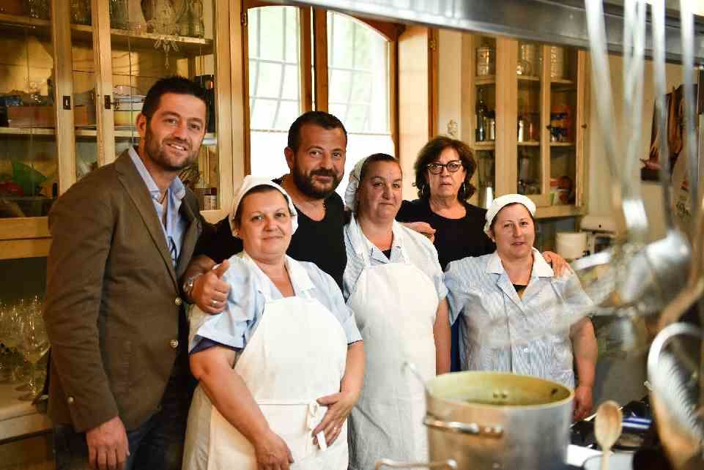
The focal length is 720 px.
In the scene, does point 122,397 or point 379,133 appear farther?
point 379,133

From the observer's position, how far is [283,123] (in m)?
3.55

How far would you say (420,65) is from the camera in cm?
389

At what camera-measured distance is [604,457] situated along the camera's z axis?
1.01m

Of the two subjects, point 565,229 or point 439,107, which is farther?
point 565,229

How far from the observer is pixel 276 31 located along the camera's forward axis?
3492 millimetres

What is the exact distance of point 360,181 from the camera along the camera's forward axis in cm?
237

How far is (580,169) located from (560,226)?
45cm

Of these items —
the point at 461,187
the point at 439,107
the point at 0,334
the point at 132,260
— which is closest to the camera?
the point at 132,260

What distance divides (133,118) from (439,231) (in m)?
1.20

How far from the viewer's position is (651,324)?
34.7 inches

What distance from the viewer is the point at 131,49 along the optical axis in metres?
2.67

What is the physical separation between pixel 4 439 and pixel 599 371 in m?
2.21

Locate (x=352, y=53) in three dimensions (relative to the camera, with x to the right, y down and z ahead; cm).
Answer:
(0, -97, 387)

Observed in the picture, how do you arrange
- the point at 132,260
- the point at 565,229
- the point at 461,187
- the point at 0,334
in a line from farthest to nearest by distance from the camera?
the point at 565,229
the point at 461,187
the point at 0,334
the point at 132,260

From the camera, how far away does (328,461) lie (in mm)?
1884

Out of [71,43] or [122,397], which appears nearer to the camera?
[122,397]

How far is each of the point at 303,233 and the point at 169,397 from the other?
24.0 inches

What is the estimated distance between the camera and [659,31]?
2.33 ft

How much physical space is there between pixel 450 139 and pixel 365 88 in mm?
1256

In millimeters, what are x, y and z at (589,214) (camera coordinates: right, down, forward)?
(1499, -127, 4562)

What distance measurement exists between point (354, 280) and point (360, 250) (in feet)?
0.32

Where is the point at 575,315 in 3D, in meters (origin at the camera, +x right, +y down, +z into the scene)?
(0.31, 0.11, 1.02)
